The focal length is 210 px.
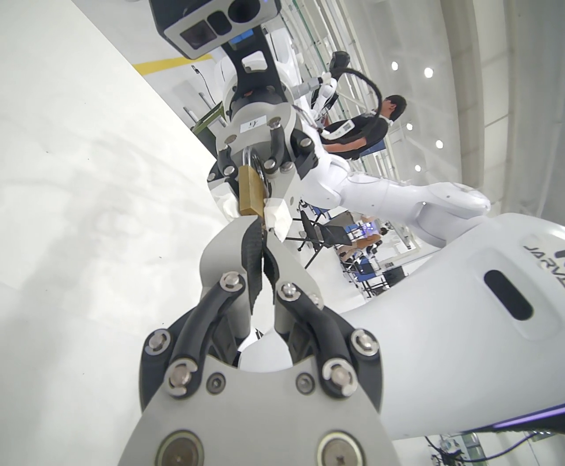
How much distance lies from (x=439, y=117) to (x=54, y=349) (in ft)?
20.659

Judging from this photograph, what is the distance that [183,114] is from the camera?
1.959m

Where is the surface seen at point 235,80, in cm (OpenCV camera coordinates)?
(-3.1, -15.0, 20.0)

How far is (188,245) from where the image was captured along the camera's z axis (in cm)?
39.5

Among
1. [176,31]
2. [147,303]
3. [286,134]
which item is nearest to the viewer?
[176,31]

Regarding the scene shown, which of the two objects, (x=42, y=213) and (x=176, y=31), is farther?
(x=42, y=213)

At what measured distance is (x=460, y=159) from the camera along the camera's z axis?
4698mm

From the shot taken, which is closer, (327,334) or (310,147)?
(327,334)

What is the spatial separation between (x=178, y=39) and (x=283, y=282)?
14.5 centimetres

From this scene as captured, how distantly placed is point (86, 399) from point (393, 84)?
616.1cm

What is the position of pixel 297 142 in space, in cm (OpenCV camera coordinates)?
(2.2, -6.8, 15.3)

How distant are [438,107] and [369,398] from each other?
20.111 ft

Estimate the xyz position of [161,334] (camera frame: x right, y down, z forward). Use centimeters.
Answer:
(-3.8, 3.6, 7.4)

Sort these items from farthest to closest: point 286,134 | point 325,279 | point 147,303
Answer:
1. point 325,279
2. point 147,303
3. point 286,134

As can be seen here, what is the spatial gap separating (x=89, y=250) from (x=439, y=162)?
675.1 cm

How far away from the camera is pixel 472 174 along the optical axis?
177.18 inches

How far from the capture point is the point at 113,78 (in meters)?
0.402

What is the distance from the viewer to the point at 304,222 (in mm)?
2759

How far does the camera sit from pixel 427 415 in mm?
259

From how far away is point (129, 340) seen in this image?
0.238 m

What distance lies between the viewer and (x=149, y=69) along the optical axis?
1.814m

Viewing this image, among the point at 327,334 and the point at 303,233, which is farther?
the point at 303,233

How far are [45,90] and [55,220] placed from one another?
0.692ft
